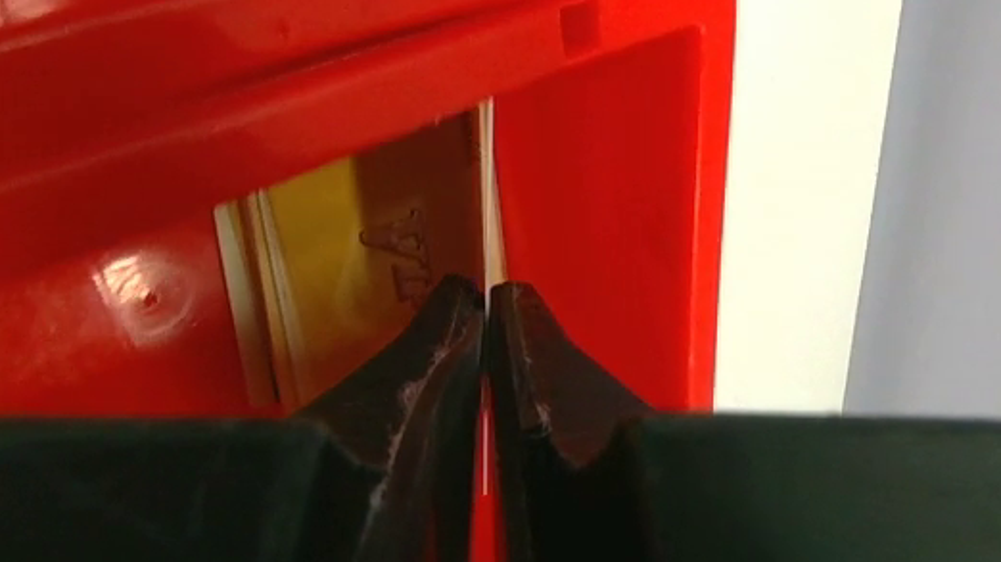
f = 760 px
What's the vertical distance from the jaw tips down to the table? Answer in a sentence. To bring its tips level with the table, the hand must descend 49 millimeters.
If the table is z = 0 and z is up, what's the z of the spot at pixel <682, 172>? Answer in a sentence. The spot at pixel <682, 172> is 76 millimeters above the table.
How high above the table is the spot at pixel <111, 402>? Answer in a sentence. The spot at pixel <111, 402> is 0 millimeters above the table.
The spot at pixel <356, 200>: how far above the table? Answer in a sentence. Measured up from the table, the spot at pixel <356, 200> is at 21 millimeters.
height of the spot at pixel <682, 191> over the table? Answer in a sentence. Relative to the table, the height of the spot at pixel <682, 191> is 76 millimeters.
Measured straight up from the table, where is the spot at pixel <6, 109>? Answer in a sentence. The spot at pixel <6, 109> is 77 millimeters above the table.
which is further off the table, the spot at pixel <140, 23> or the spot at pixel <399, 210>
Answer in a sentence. Of the spot at pixel <140, 23> and the spot at pixel <399, 210>, the spot at pixel <140, 23> is higher.
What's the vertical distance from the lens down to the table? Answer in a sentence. The camera is 155 millimeters above the table.
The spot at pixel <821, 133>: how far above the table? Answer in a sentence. Relative to the table, the height of the spot at pixel <821, 133> is 0 millimeters.
